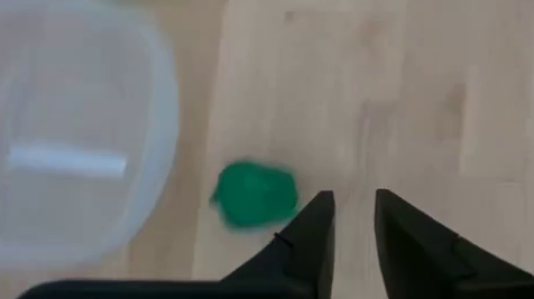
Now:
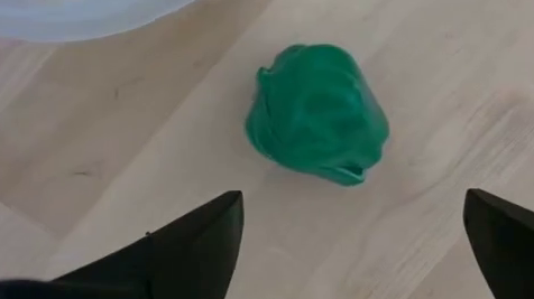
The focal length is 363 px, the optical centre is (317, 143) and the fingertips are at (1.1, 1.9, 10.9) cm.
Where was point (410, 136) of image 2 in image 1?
[320, 166]
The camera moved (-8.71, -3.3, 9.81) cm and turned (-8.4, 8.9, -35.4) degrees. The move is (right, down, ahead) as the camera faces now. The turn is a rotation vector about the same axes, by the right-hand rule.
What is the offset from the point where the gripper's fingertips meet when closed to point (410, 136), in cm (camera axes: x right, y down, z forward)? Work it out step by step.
Same point in image 1: (320, 166)
Lens distortion: small
With the camera's turn undone = (320, 166) rotated by (8.4, -8.9, 35.4) degrees = (269, 96)
Disparity in x = 269 - 410 = -141 px
Pixels from centre = 269 - 317 = -48 px
Depth = (focal length * move right - pixels from centre * move ahead) / disparity = (363 * (-8.71) - (-48) * 9.81) / (-141) = (-3161.73 - (-470.88)) / (-141) = -2690.85 / (-141) = 19.1 cm
Right of the camera = (x - centre x) * depth / focal length = (410 - 317) * 19.1 / 363 = 4.9 cm
Down from the camera = (y - centre y) * depth / focal length = (136 - 143) * 19.1 / 363 = -0.4 cm
Offset = (right, down, depth) - fingertips = (4.9, -0.4, 19.1) - (1.1, 1.9, 10.9) = (3.8, -2.3, 8.2) cm
Would the fingertips close on that exact spot? no
